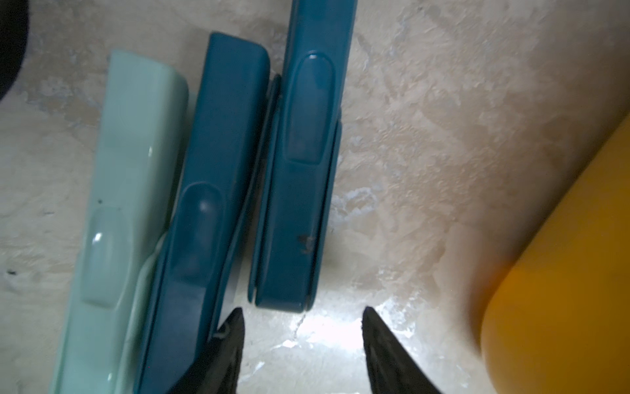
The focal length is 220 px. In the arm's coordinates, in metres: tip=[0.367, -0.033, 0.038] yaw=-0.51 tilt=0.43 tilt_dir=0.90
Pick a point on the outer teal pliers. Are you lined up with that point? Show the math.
Outer teal pliers: pixel (306, 191)
Where the gripper would land: (305, 293)
Offset right in the image ≈ -0.002 m
Offset up in the image ≈ 0.051 m
Image right, in the arm's axes = (cos(yaw), sin(yaw)) = (cos(-0.51), sin(-0.51)) = (0.873, -0.488)
Image up, in the arm's axes = (-sin(yaw), cos(yaw)) = (0.488, 0.873)
Move = offset right × image right + offset up × image up = -0.002 × (0.873, -0.488) + 0.051 × (0.488, 0.873) = (0.023, 0.045) m
Goal = tip + move = (0.367, -0.033) + (0.023, 0.045) = (0.390, 0.012) m
Length of the move = √(0.023² + 0.045²) = 0.051 m
Lined up (within 0.02 m)? 0.051 ≥ 0.02, so no
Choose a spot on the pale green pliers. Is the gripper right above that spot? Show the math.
Pale green pliers: pixel (130, 164)
Where the gripper would land: (305, 293)
Offset right in the image ≈ -0.060 m
Offset up in the image ≈ 0.060 m
Image right, in the arm's axes = (cos(yaw), sin(yaw)) = (cos(-0.51), sin(-0.51)) = (0.873, -0.488)
Image up, in the arm's axes = (-sin(yaw), cos(yaw)) = (0.488, 0.873)
Move = offset right × image right + offset up × image up = -0.060 × (0.873, -0.488) + 0.060 × (0.488, 0.873) = (-0.023, 0.082) m
Goal = tip + move = (0.367, -0.033) + (-0.023, 0.082) = (0.344, 0.049) m
Length of the move = √((-0.023)² + 0.082²) = 0.085 m
Lined up (within 0.02 m)? 0.085 ≥ 0.02, so no
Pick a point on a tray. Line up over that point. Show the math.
Tray: pixel (562, 273)
Where the gripper would land: (305, 293)
Offset right in the image ≈ 0.099 m
Offset up in the image ≈ 0.020 m
Image right, in the arm's axes = (cos(yaw), sin(yaw)) = (cos(-0.51), sin(-0.51)) = (0.873, -0.488)
Image up, in the arm's axes = (-sin(yaw), cos(yaw)) = (0.488, 0.873)
Move = offset right × image right + offset up × image up = 0.099 × (0.873, -0.488) + 0.020 × (0.488, 0.873) = (0.096, -0.031) m
Goal = tip + move = (0.367, -0.033) + (0.096, -0.031) = (0.463, -0.064) m
Length of the move = √(0.096² + (-0.031)²) = 0.101 m
Lined up before the move (within 0.02 m)? 0.101 ≥ 0.02, so no
